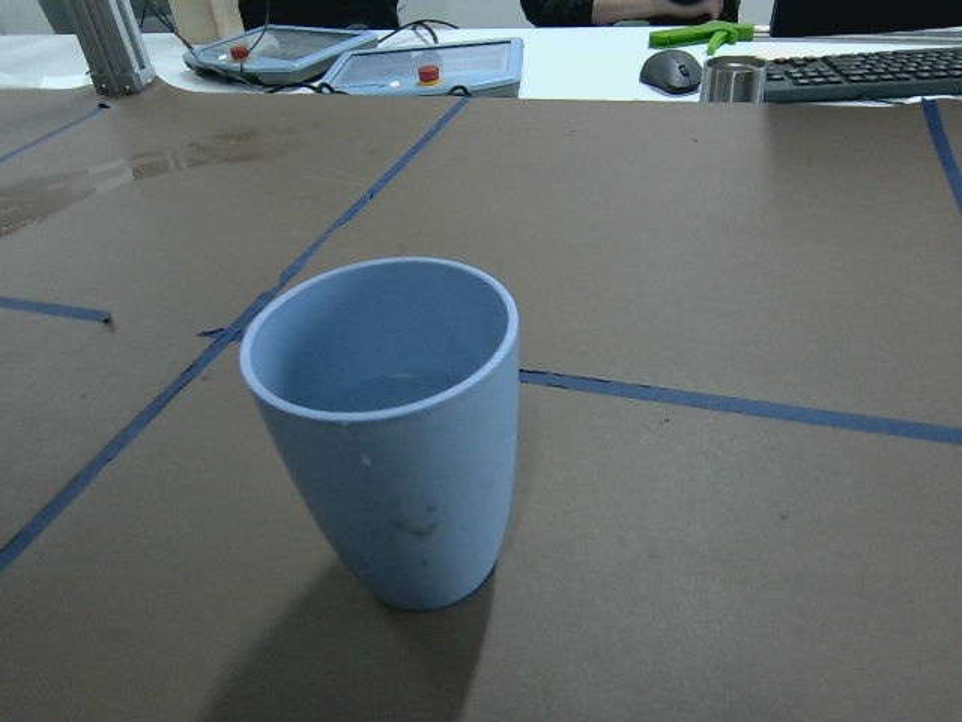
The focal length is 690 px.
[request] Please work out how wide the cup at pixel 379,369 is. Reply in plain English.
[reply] 0.070 m, roughly.
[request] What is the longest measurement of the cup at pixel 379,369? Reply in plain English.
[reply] Around 0.114 m, longest side.
